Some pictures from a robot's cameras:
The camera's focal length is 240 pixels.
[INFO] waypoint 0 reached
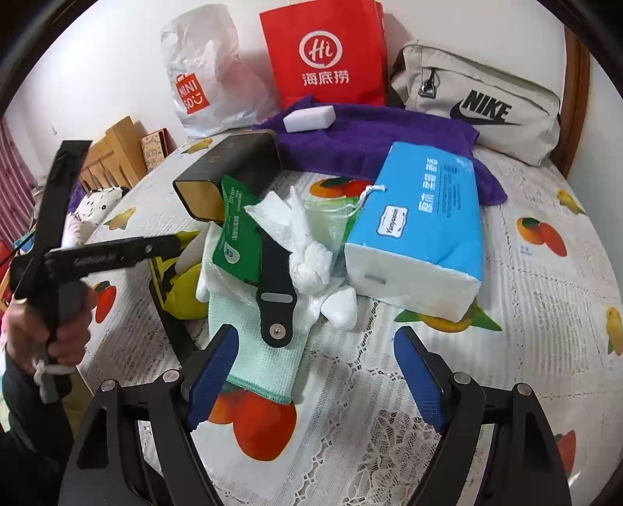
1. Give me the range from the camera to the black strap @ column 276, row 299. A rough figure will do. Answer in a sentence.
The black strap @ column 276, row 299 sits 16 centimetres from the camera.
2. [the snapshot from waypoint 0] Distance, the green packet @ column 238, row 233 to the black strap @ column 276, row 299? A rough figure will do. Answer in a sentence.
In the real scene, the green packet @ column 238, row 233 and the black strap @ column 276, row 299 are separated by 6 centimetres, point to point.
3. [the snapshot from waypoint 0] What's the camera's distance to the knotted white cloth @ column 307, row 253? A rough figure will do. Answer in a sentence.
The photo places the knotted white cloth @ column 307, row 253 at a depth of 16 centimetres.
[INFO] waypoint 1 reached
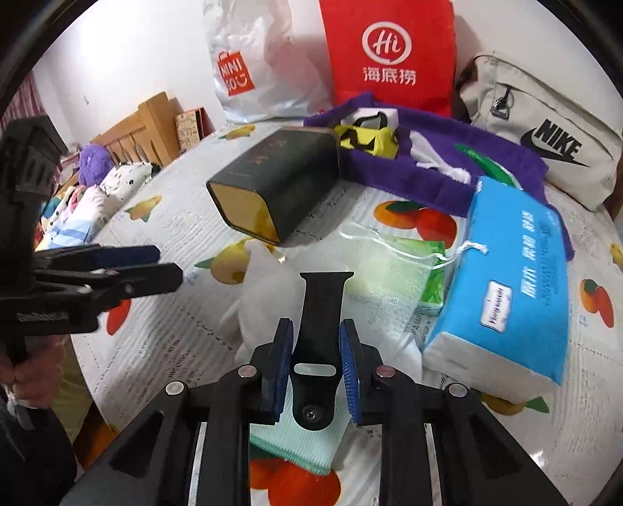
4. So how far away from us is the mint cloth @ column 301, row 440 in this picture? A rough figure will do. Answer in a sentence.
The mint cloth @ column 301, row 440 sits 11 centimetres from the camera.
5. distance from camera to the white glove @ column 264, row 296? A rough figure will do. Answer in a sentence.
The camera depth at the white glove @ column 264, row 296 is 14 centimetres.
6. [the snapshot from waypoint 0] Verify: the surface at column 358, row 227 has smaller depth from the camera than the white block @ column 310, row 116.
yes
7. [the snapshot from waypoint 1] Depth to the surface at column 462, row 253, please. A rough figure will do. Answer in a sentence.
The surface at column 462, row 253 sits 13 centimetres from the camera.
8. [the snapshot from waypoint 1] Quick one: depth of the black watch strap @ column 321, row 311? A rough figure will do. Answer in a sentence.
From the look of it, the black watch strap @ column 321, row 311 is 13 centimetres from the camera.
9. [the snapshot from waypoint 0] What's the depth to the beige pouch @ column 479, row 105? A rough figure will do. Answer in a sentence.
The camera is separated from the beige pouch @ column 479, row 105 by 27 centimetres.
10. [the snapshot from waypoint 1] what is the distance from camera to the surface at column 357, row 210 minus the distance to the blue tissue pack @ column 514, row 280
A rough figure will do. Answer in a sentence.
The difference in camera distance, the surface at column 357, row 210 minus the blue tissue pack @ column 514, row 280, is 13 centimetres.
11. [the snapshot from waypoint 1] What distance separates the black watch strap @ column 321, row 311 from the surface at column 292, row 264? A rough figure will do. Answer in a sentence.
A straight line from the black watch strap @ column 321, row 311 to the surface at column 292, row 264 would be 5 centimetres long.
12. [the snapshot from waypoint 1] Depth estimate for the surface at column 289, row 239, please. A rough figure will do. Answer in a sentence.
The estimated depth of the surface at column 289, row 239 from the camera is 22 centimetres.
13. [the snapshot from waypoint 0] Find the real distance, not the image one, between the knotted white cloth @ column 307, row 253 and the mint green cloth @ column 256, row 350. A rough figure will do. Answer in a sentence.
The knotted white cloth @ column 307, row 253 and the mint green cloth @ column 256, row 350 sit about 7 centimetres from each other.
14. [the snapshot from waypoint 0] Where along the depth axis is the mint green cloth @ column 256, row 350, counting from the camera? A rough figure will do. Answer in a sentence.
From where the picture was taken, the mint green cloth @ column 256, row 350 is about 14 centimetres away.
